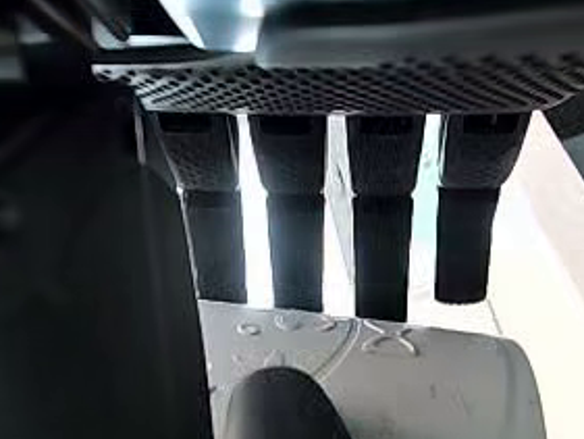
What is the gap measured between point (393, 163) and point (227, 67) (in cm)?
6.3

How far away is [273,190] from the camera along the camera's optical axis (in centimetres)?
15.4

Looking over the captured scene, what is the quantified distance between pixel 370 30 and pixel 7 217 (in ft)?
0.106

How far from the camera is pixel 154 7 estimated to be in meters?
0.067

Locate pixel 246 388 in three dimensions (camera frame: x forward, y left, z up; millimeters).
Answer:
(93, 7, -25)

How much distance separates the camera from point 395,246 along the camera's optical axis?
15.3 cm

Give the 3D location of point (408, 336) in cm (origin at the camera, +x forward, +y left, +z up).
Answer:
(12.1, -2.3, -2.3)

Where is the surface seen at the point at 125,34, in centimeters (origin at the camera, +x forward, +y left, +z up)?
(7.1, 1.7, 1.9)

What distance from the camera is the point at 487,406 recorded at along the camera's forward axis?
10.8 cm

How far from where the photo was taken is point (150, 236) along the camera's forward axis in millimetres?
57

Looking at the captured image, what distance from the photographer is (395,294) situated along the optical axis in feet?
0.518

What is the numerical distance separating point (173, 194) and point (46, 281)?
18 mm

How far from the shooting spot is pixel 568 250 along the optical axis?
40.1cm

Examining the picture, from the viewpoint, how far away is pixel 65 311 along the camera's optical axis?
4.9cm

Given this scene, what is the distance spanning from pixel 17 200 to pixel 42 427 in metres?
0.018

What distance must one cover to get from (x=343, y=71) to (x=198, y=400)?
1.73 inches

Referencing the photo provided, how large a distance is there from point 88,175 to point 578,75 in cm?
6.0

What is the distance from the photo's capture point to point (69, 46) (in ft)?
0.179
